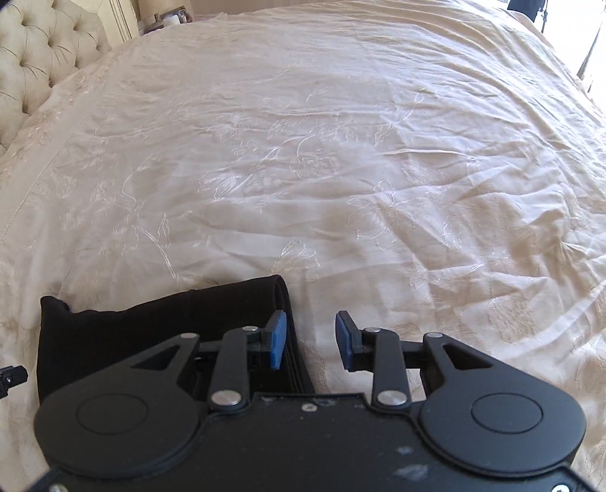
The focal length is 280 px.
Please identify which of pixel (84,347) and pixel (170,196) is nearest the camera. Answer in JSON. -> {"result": "pixel (84,347)"}
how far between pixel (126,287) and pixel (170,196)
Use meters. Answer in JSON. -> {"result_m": 0.124}
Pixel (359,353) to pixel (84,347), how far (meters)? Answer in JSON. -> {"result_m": 0.239}
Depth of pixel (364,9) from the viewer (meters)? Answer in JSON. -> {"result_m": 0.781}
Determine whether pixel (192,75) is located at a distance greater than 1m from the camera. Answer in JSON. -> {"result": false}
